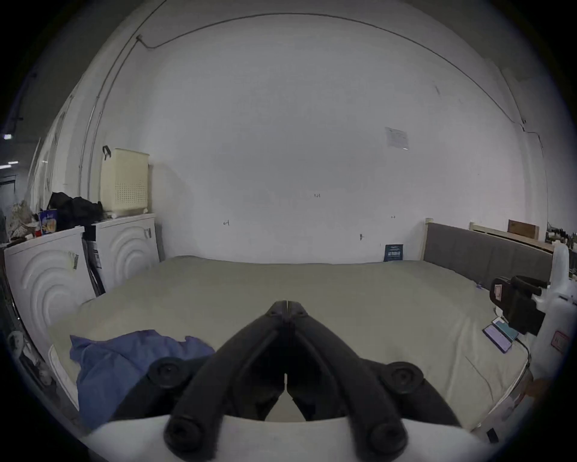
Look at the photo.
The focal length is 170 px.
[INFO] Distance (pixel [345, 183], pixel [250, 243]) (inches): 31.4
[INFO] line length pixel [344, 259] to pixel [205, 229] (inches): 41.6
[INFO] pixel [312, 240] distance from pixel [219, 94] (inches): 55.1
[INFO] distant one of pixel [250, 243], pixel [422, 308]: pixel [250, 243]
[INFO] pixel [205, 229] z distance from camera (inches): 46.5
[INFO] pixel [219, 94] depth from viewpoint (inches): 40.1
